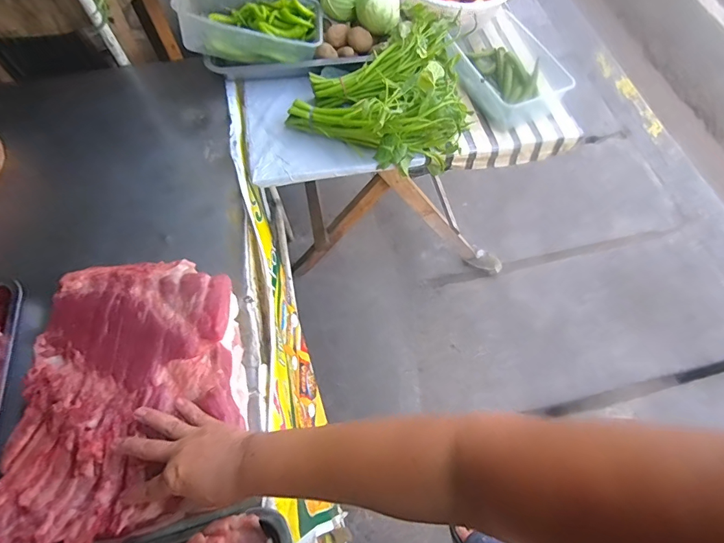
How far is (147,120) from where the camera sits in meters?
0.80

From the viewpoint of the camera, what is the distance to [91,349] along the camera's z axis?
55.6cm

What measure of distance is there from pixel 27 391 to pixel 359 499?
0.43 m

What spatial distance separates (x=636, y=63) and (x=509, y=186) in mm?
1283

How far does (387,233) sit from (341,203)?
0.695ft

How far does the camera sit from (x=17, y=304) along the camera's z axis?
630mm

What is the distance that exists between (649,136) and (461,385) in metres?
1.40

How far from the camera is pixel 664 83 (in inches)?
80.72

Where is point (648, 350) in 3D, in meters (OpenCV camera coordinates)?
(0.966, 0.264, 1.359)

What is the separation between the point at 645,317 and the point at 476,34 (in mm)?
1112

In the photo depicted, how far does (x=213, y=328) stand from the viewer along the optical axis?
1.831 ft

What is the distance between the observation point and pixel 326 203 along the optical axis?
1597mm

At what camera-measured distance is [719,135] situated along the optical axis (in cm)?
183.1

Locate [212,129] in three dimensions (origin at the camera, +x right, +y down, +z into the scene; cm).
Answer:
(-26.5, -25.6, 78.0)

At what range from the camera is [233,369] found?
1.881 ft

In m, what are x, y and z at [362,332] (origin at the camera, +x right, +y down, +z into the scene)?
(0.006, 0.196, 1.371)

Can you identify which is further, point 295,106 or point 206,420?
point 295,106

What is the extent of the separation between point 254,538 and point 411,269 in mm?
1108

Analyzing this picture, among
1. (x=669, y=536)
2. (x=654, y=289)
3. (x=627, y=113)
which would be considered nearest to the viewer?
(x=669, y=536)

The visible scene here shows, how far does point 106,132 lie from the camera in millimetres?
780

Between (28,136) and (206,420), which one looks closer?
(206,420)

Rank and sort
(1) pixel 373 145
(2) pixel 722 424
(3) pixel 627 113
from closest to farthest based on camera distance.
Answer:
(1) pixel 373 145 → (2) pixel 722 424 → (3) pixel 627 113

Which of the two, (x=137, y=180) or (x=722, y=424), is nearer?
(x=137, y=180)
